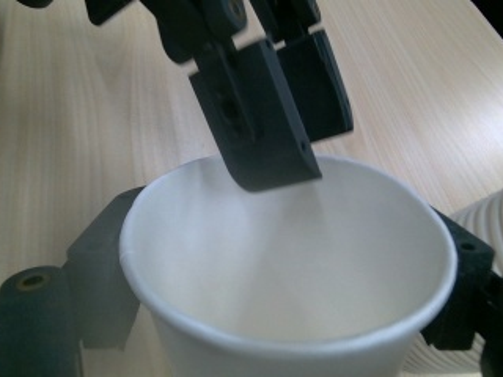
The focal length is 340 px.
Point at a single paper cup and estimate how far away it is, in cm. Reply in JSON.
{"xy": [294, 266], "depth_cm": 9.5}
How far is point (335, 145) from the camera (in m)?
0.259
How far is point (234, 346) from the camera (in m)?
0.052
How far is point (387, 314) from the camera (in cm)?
7.7
